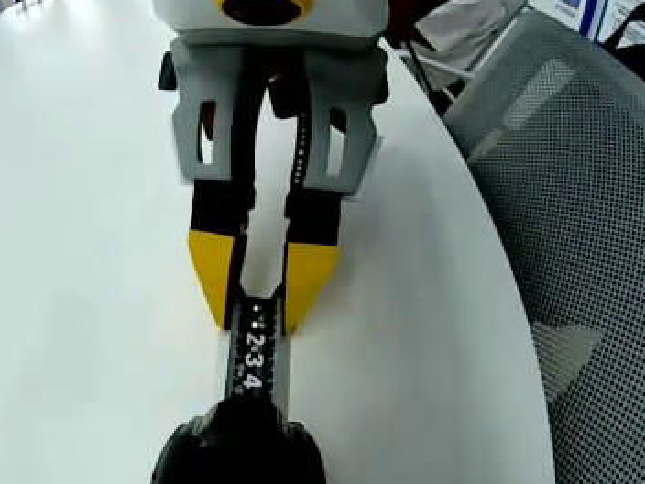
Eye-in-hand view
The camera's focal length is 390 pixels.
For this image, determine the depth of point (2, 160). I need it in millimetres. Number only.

260

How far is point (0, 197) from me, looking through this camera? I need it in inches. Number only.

9

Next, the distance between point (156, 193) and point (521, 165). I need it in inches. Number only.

11

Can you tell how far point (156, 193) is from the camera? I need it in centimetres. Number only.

25

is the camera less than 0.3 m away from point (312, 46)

yes

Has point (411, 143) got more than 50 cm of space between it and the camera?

no

